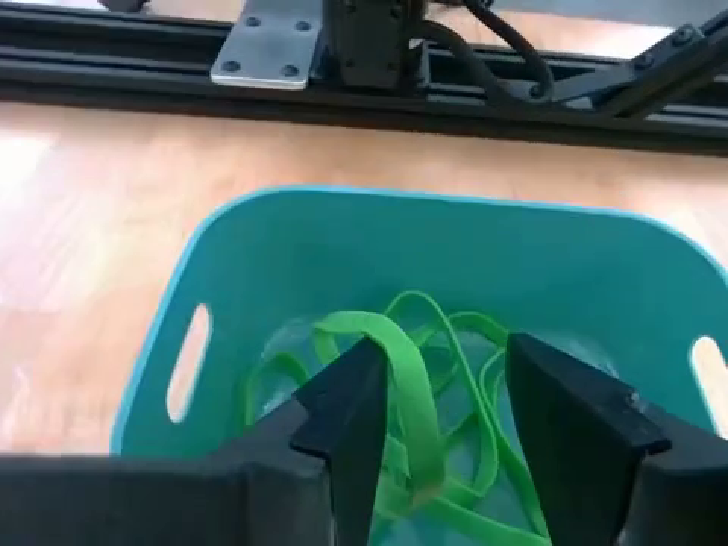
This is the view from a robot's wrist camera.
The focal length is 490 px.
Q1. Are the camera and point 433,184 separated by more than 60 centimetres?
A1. No.

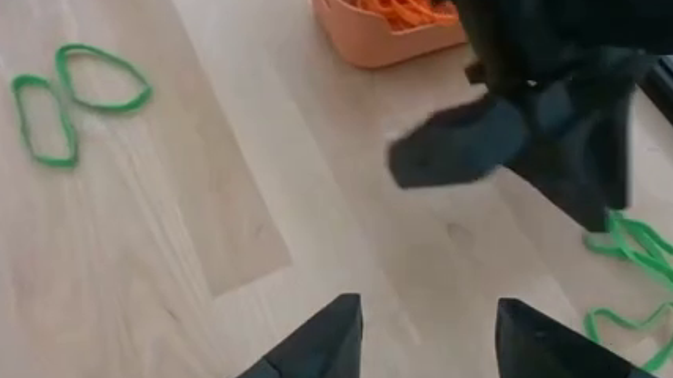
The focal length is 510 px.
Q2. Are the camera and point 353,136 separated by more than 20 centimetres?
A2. Yes.

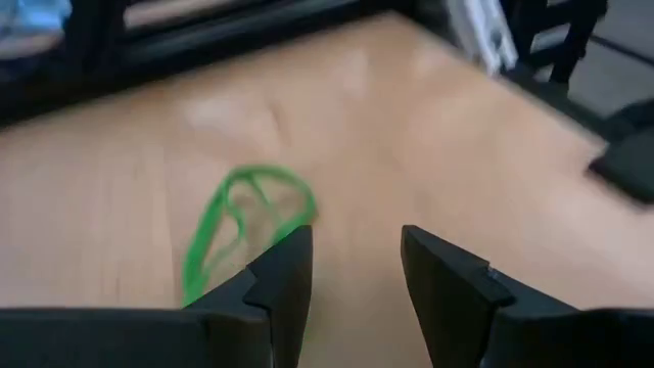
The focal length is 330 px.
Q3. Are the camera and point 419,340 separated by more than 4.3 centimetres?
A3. Yes.

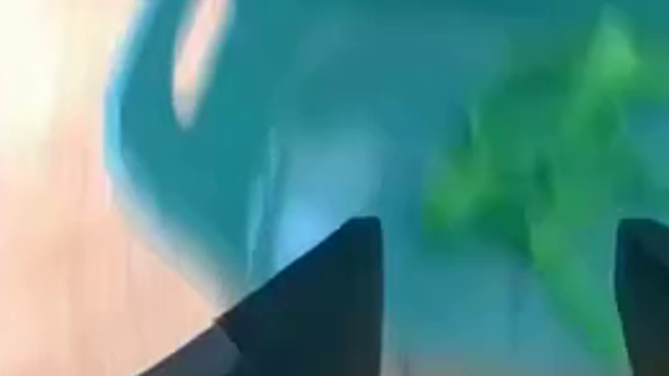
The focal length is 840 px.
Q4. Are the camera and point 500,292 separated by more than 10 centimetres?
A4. Yes.

